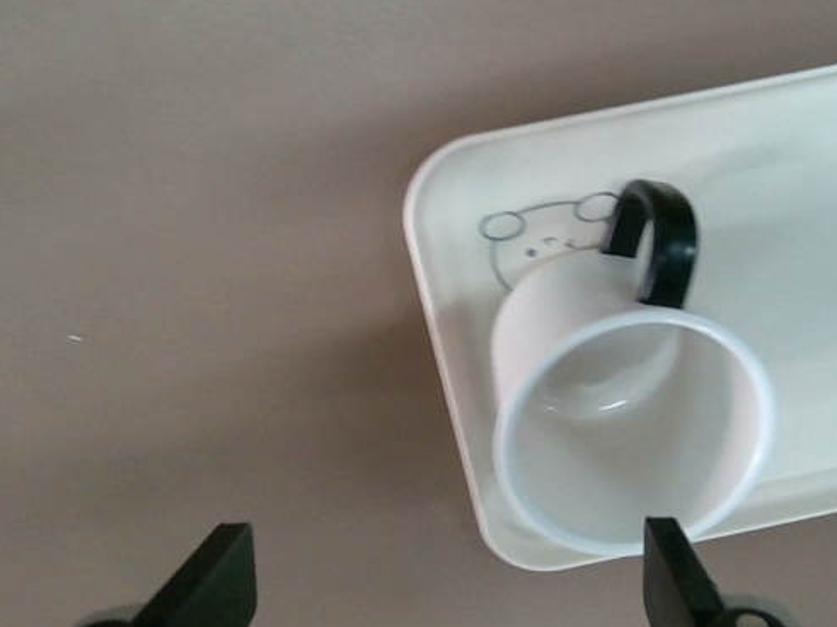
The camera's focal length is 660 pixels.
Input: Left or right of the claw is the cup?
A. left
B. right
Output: B
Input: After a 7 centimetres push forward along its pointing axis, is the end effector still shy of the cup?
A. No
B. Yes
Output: B
